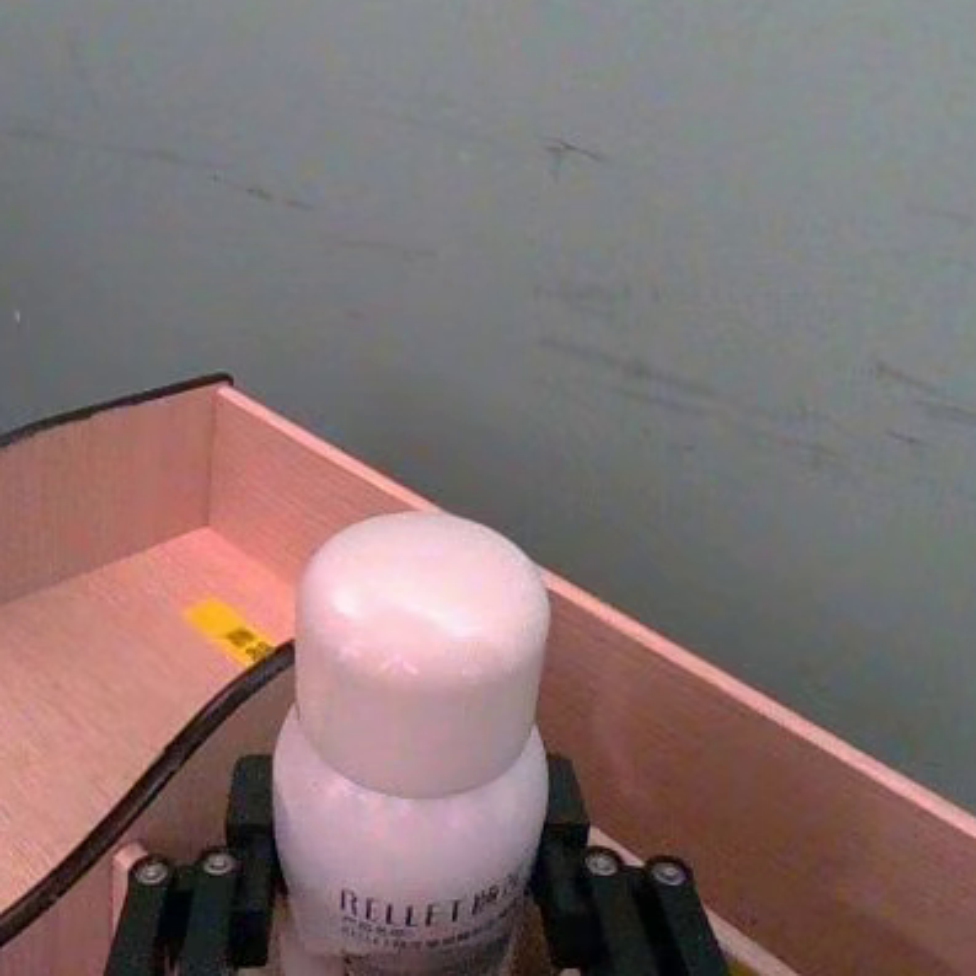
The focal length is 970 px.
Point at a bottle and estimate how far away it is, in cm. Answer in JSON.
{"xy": [409, 778], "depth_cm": 12.6}
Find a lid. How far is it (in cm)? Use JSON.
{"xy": [421, 608], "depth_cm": 12.1}
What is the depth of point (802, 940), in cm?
22.0
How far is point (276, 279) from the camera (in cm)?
37.9
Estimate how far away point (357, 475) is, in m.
0.28
